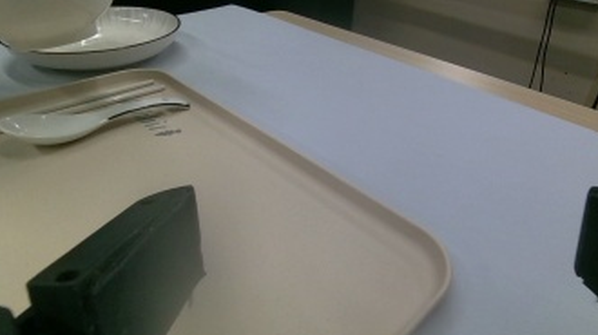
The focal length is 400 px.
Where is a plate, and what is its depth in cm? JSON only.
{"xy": [136, 29], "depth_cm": 50.6}
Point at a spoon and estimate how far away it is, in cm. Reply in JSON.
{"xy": [42, 129], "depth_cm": 29.3}
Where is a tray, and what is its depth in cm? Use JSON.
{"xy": [325, 283], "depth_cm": 20.8}
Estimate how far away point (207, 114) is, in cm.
34.6
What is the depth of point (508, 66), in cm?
144.0
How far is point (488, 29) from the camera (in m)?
1.424
